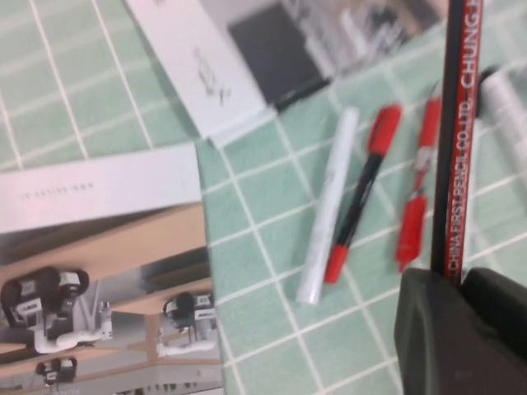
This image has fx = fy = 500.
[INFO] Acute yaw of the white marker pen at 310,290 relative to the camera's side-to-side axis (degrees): 76
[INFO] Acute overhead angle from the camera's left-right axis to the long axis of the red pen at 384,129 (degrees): 67
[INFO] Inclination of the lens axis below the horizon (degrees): 72
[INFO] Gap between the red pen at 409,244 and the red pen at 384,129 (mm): 16
